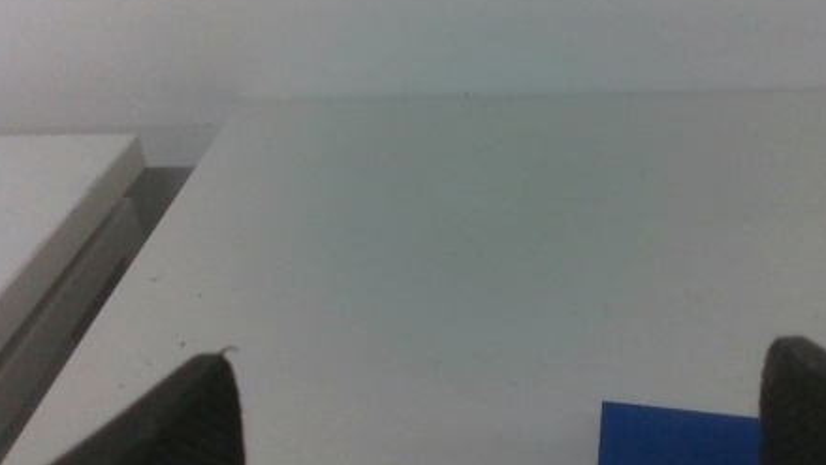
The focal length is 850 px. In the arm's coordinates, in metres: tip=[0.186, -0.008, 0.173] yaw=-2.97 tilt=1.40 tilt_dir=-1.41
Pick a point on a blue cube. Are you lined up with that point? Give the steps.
Blue cube: at (680, 464)
Going straight down, the gripper lands: below the picture
Gap right in the picture ~ 0.063 m
Gap up in the picture ~ 0.098 m
Picture right, in the arm's axes = (cos(yaw), sin(yaw)) = (cos(-2.97), sin(-2.97)) = (-0.985, -0.171)
Picture up, in the arm's axes = (-sin(yaw), cos(yaw)) = (0.171, -0.985)
Move = gap right * picture right + gap up * picture up = 0.063 * (-0.985, -0.171) + 0.098 * (0.171, -0.985) = (-0.045, -0.107) m
Goal = tip + move = (0.186, -0.008) + (-0.045, -0.107) = (0.141, -0.115) m
Distance to move = sqrt((-0.045)**2 + (-0.107)**2) = 0.116 m
Lined up (within 0.02 m)? 0.116 >= 0.02, so no
